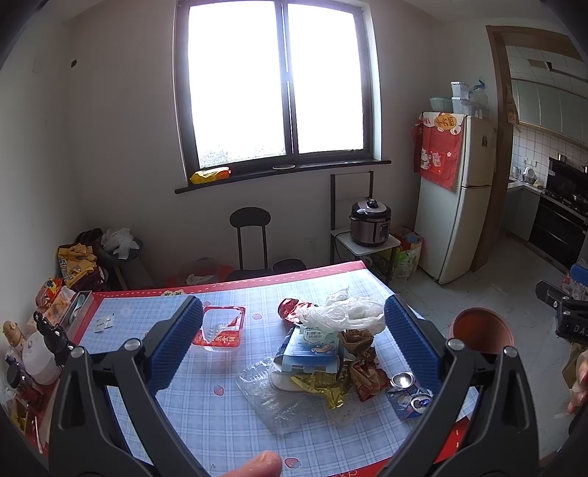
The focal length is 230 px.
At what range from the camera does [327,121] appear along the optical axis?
5.060 feet

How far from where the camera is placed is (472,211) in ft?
4.38

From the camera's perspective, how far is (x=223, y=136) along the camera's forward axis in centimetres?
135.2

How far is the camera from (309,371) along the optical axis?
0.39m

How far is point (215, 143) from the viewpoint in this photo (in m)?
1.35

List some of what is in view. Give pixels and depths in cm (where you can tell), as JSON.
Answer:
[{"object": "blue checked table", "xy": [191, 414], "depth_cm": 33.8}, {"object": "black chair", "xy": [250, 235], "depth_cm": 154.5}, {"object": "red-rimmed tray", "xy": [221, 330]}, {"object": "blue carton", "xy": [312, 347], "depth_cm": 44.0}, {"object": "white plastic bag", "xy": [341, 312], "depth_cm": 41.8}, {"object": "crushed can", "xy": [408, 394], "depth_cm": 34.8}]

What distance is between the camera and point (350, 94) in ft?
4.90

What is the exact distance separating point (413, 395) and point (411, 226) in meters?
1.94

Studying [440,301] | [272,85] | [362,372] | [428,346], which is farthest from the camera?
[440,301]

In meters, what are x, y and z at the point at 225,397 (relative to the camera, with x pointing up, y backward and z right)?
(-0.359, -0.390, -0.153)

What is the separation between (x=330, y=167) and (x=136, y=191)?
4.343 ft

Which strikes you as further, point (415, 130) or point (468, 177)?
point (415, 130)

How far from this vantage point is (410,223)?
1.99 metres

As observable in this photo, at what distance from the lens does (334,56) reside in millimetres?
1309

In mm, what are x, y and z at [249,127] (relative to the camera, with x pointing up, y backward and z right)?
(723, -1387, -301)

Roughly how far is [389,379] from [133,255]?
1.36 meters

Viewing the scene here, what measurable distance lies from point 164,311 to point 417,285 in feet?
5.92
